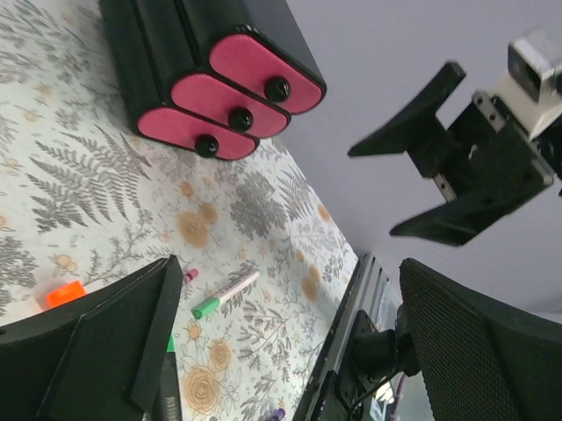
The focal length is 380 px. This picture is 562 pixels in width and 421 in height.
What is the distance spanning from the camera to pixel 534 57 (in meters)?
0.265

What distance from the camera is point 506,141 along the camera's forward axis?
299 mm

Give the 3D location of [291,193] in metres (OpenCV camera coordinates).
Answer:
(0.020, -0.031, 0.682)

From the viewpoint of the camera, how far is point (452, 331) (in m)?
0.097

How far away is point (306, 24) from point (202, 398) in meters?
0.682

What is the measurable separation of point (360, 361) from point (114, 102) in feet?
1.559

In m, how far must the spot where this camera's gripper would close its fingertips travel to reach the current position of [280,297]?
0.369

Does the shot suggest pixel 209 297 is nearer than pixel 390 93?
Yes

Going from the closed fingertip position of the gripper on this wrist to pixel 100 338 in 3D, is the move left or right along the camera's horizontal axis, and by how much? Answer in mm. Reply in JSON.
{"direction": "left", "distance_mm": 45}

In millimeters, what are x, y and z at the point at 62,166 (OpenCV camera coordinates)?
(-196, -40, 344)

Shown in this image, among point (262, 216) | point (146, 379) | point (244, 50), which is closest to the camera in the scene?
point (146, 379)

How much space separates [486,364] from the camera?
0.079 metres

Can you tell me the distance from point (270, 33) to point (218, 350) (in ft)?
1.062

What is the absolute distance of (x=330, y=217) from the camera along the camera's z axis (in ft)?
2.533

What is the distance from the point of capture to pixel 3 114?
0.324m

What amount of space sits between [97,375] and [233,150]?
0.457m

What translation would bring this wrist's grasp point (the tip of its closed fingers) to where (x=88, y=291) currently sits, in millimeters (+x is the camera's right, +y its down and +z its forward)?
(-157, 45, 157)

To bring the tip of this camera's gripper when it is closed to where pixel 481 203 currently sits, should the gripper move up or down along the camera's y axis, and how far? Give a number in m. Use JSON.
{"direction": "up", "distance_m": 0.026}

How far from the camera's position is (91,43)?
1.489 ft

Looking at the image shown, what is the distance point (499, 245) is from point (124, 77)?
0.731 m

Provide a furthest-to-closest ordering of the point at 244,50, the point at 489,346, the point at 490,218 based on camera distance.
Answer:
1. the point at 244,50
2. the point at 490,218
3. the point at 489,346

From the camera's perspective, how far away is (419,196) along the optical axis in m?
0.778

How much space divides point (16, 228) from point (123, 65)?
21.6 centimetres

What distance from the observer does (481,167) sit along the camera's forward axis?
12.51 inches

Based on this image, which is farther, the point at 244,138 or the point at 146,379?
the point at 244,138

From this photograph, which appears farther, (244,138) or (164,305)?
(244,138)

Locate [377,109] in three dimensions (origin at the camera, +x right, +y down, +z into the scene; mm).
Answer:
(193, -202, 749)
